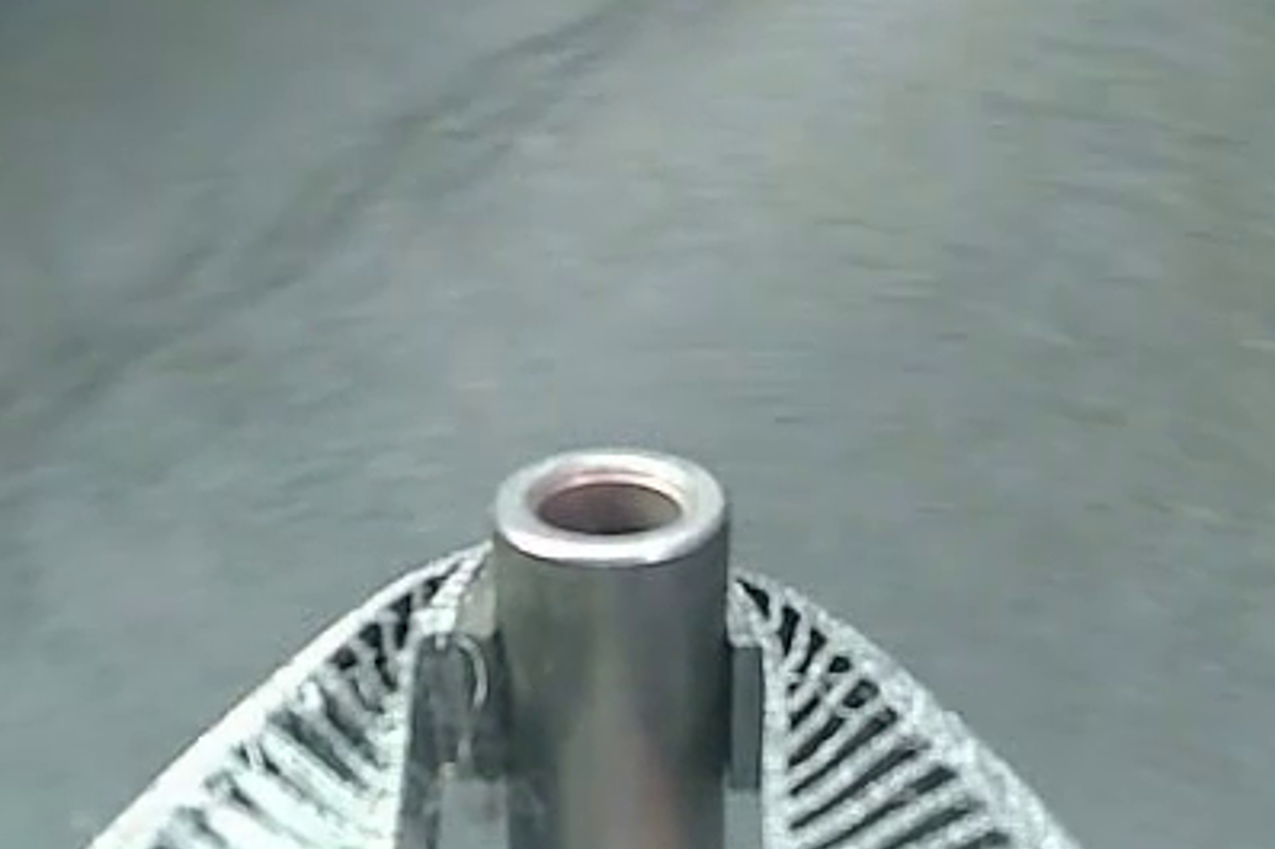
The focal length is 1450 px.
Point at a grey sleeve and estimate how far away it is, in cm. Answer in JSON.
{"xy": [607, 716], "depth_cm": 12.1}
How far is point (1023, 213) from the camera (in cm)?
22.3
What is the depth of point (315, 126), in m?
0.239
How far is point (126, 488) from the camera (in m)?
0.207
